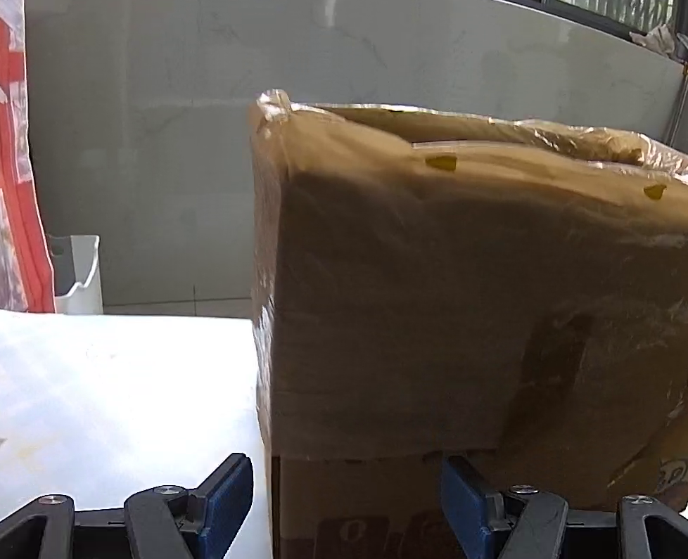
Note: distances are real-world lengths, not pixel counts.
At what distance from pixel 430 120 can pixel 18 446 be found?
36.8 cm

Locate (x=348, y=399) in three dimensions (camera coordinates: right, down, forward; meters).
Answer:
(0.002, 0.046, 0.200)

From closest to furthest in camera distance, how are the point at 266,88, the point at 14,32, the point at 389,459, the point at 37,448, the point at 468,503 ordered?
the point at 468,503 < the point at 389,459 < the point at 37,448 < the point at 14,32 < the point at 266,88

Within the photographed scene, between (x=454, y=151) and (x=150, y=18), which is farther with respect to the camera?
(x=150, y=18)

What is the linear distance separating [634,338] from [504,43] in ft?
5.01

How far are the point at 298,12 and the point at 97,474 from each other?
4.276 feet

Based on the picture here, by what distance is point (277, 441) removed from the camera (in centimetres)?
20.5

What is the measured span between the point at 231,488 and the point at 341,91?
1426 mm

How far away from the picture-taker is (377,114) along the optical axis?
0.34 m

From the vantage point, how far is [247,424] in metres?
0.36

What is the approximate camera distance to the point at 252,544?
0.27m

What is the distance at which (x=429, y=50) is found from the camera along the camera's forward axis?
142.8 centimetres

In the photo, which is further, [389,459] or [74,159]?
[74,159]

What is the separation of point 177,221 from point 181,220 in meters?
0.01

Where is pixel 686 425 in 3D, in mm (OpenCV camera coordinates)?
(180, 71, 226)

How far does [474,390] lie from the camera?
20.6cm

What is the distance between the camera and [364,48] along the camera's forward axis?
54.28 inches

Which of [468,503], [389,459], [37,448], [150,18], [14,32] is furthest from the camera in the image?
[150,18]

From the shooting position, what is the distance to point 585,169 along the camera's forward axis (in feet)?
0.58

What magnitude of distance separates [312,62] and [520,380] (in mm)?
1328

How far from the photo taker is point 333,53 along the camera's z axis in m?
1.36

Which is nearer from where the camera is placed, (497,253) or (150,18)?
(497,253)

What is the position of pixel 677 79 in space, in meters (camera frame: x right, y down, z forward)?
(1.270, -0.811, 1.638)
